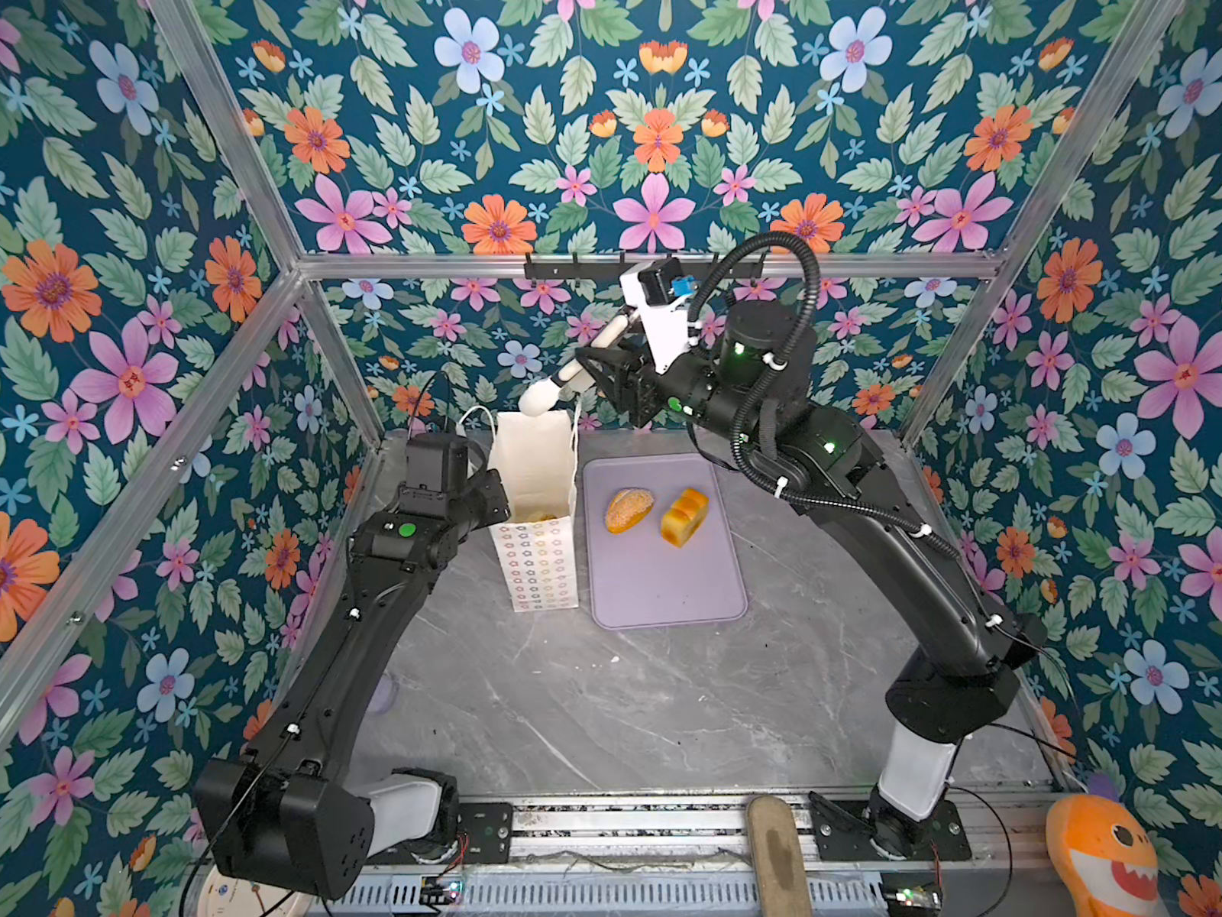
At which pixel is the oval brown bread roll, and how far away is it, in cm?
(626, 508), 103.8 cm
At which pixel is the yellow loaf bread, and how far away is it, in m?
(681, 523), 1.001 m
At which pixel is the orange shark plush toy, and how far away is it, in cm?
(1105, 856), 65.8 cm
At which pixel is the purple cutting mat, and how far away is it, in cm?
(635, 578), 99.8 cm
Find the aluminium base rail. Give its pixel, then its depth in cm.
(632, 857), 74.4 cm
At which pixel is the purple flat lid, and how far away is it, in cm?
(386, 694), 85.7 cm
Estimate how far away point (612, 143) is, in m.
0.810
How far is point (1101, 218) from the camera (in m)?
0.782
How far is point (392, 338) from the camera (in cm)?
108.0
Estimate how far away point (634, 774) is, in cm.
81.1
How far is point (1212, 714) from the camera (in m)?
0.648
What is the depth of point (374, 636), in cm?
47.7
